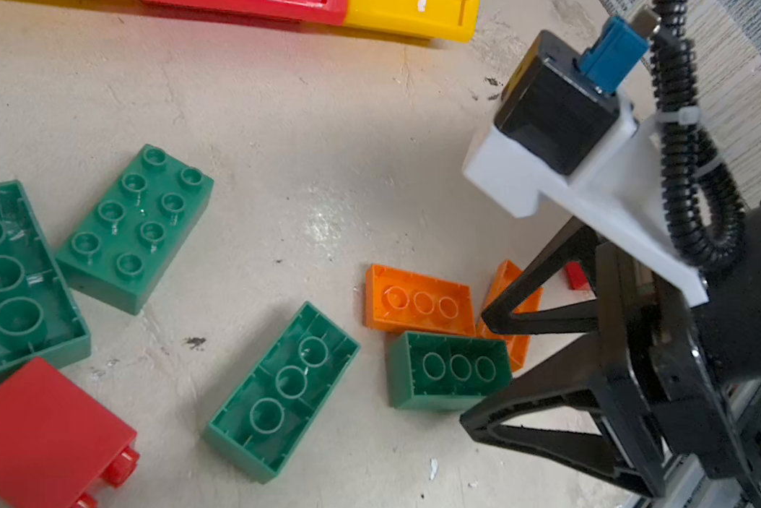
[request] On a mirror-reversed display of this view, which side of the red lego at (37, 443) would the green lego at (268, 412) show up on, left or right?
[reply] left
[request] With x counting up from the image's left edge, would assigning the red lego at (37, 443)'s x to the green lego at (268, 412) by mistake give an x that is too large or too small?
[reply] too small
[request] If you rotated this photo by 180 degrees, would the green brick at (8, 301) be the lower of the two, compared with the red lego at (37, 443)?
[reply] yes
